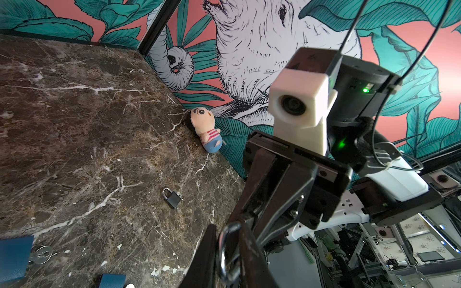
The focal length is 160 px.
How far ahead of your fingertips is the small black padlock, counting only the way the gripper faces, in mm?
238 millimeters

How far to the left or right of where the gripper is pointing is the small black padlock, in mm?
left: 126 millimeters

